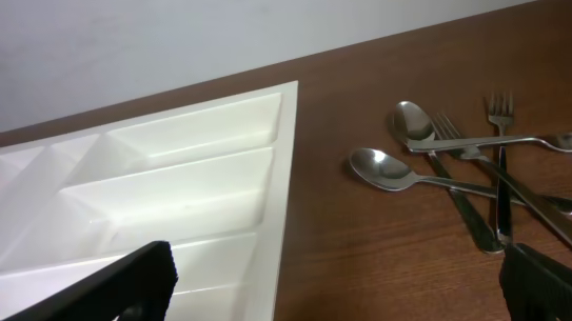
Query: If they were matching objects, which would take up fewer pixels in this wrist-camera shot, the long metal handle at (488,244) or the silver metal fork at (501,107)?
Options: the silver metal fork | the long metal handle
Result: the silver metal fork
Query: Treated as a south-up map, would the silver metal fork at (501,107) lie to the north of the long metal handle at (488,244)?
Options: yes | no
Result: no
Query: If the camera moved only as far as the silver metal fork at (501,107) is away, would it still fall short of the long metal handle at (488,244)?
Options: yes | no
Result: no
